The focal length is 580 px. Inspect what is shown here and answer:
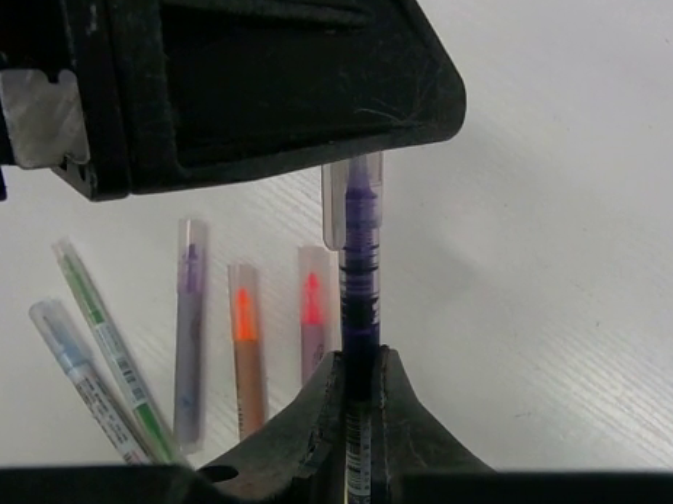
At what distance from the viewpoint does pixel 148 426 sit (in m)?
0.291

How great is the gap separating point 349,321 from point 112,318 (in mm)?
210

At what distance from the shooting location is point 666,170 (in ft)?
0.862

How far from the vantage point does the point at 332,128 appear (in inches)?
4.25

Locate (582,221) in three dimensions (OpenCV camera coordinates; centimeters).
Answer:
(11.7, -1.5, 26.7)

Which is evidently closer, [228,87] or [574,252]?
[228,87]

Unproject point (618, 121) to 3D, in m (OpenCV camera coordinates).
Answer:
(0.137, -0.064, 0.272)

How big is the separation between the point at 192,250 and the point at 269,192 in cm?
5.0

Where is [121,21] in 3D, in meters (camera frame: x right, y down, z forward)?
(-0.025, -0.027, 0.072)

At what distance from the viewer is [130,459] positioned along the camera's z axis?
0.287 meters

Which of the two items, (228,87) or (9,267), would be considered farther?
(9,267)

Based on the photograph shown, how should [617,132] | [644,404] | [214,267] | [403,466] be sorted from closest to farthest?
1. [403,466]
2. [644,404]
3. [617,132]
4. [214,267]

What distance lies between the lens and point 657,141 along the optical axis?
26.6cm

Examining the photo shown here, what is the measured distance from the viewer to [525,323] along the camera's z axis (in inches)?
10.41

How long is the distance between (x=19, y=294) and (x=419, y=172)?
0.225 meters

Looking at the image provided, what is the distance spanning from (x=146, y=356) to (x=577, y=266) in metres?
0.221

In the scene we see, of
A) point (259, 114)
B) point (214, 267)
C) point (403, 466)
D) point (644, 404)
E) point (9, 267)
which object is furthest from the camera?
point (9, 267)

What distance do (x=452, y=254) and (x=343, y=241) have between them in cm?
14.7

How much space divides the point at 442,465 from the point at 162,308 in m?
0.253

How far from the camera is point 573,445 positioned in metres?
0.250

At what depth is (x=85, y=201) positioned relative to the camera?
1.066 ft

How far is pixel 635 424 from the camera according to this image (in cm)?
24.6
